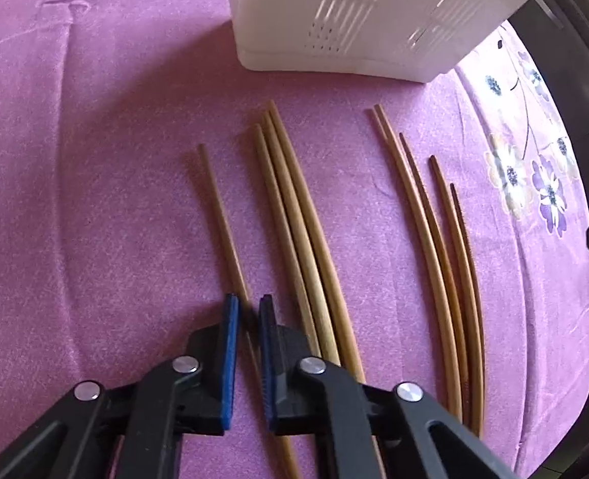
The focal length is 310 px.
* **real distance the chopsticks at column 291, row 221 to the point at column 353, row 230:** 1.2 inches.
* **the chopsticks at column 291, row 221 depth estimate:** 5.4 inches.
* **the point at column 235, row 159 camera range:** 5.4 inches.
